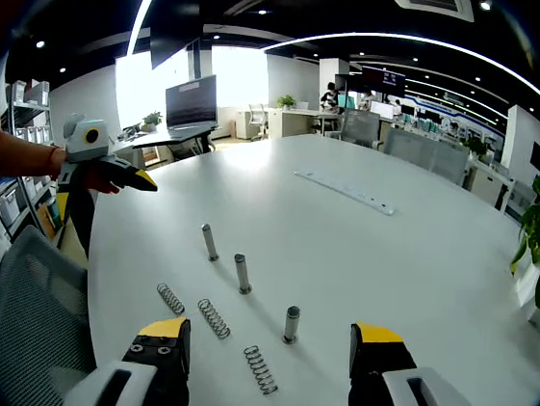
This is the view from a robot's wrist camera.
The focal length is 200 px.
> What's the spatial distance between the surface at <294, 314> and the surface at <161, 332> in inches? Spell it out.
four inches
> Say the depth of the surface at <347, 61>. Measure in inches. Spell it out.
one hundred seventy-four inches
> Which has the larger distance to the camera, the surface at <249, 90> or the surface at <161, 332>?
the surface at <249, 90>
> Which is nearer in depth, the surface at <294, 314> or the surface at <366, 267>?
the surface at <294, 314>
> Depth of the surface at <232, 99> from the viewer in inches? Spell it out.
one hundred sixty-four inches
> How far does the camera sit from the surface at <215, 155> in inches? Spell it out.
thirty-one inches
